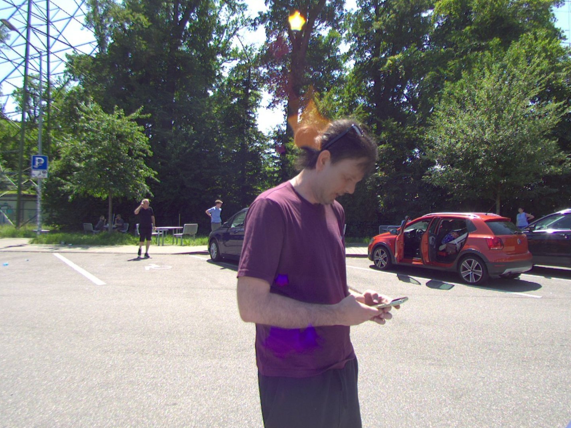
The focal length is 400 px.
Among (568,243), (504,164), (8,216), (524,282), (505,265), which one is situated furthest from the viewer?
(8,216)

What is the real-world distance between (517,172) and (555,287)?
9788mm

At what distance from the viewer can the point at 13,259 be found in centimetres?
1172

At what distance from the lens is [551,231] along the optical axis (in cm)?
971

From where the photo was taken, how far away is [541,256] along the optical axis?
9.89 metres

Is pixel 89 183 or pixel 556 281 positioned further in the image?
pixel 89 183

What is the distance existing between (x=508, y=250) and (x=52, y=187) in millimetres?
30773

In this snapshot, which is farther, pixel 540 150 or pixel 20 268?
pixel 540 150

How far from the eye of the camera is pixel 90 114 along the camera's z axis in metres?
17.7

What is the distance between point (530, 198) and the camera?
2104 cm

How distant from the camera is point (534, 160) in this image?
15710 millimetres

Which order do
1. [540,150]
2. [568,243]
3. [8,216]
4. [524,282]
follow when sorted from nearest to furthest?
[524,282] → [568,243] → [540,150] → [8,216]

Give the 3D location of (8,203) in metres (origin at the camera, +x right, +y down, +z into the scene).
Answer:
(-26.27, -1.01, 37.06)

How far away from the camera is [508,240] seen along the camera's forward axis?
8.10 meters

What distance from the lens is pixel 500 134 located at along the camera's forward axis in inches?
696

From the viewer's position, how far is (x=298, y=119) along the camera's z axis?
1420mm

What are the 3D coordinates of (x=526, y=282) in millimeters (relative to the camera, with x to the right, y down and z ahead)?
(5101, 1395, 8498)

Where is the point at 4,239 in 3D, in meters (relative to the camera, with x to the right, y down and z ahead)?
(-13.01, 1.13, 18.13)

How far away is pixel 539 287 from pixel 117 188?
51.4 ft

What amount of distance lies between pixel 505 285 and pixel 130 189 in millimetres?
15708

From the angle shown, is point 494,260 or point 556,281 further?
point 556,281

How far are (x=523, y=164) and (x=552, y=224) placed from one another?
5402mm

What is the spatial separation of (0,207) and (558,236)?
144 ft
